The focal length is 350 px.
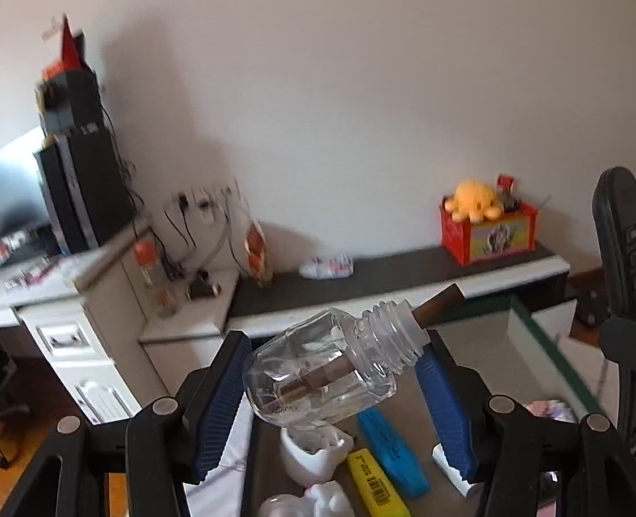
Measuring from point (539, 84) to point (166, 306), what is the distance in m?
1.644

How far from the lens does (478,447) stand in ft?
0.205

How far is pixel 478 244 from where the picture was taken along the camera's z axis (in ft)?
3.620

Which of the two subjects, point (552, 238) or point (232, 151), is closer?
point (232, 151)

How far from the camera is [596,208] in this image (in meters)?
0.094

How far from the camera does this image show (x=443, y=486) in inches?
8.61

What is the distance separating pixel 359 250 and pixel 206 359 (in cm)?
67.7

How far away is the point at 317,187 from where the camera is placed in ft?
3.983

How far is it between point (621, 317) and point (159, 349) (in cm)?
113.5

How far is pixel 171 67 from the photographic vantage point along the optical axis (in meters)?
1.012

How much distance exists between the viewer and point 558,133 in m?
1.154

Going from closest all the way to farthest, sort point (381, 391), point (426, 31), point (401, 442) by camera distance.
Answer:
point (381, 391) → point (401, 442) → point (426, 31)

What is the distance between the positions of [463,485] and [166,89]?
130.3cm

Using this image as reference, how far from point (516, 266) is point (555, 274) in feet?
0.484

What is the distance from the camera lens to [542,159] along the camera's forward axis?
3.933 feet

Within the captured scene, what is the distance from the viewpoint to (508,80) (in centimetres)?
107.2

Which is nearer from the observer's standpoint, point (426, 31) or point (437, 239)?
point (426, 31)

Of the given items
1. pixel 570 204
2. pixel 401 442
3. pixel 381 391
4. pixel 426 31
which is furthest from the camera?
pixel 570 204

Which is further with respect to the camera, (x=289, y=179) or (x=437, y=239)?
(x=437, y=239)

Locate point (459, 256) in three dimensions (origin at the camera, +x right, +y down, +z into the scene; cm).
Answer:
(49.7, -0.6, 115.7)

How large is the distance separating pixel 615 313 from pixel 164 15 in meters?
1.385

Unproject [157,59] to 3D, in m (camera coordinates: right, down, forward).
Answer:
(-0.579, -0.697, 0.996)

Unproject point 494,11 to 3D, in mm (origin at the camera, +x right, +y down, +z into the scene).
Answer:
(674, -945, 962)
